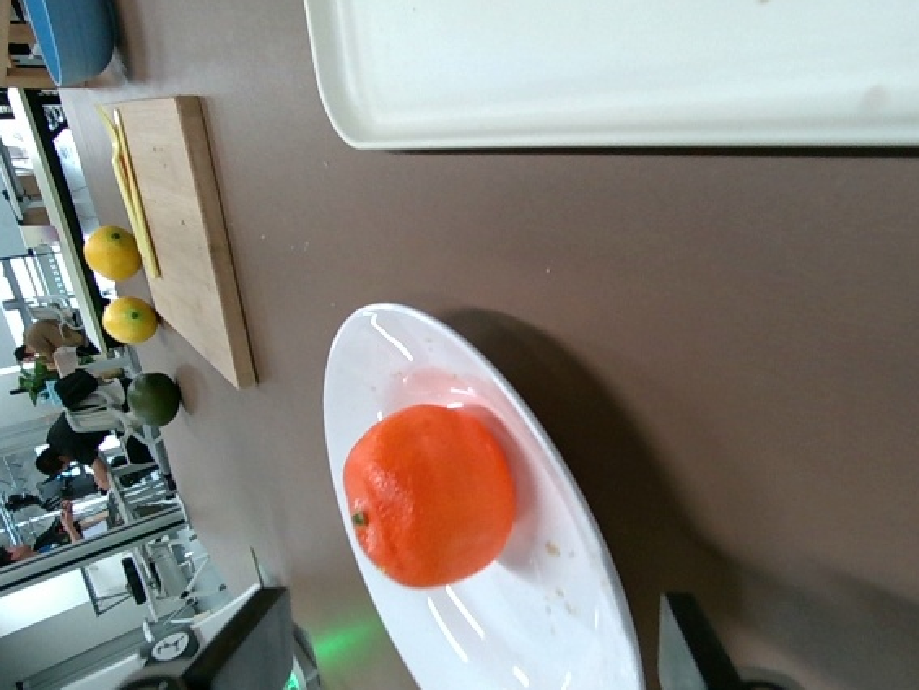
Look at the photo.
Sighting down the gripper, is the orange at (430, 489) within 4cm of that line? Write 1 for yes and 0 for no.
1
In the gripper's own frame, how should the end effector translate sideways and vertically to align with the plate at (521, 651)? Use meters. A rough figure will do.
Right 0.01m, down 0.08m.
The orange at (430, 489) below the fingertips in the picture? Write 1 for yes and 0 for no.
0.
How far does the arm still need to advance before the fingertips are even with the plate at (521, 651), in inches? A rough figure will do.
5in.
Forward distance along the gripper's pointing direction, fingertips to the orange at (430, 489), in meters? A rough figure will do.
0.06m.
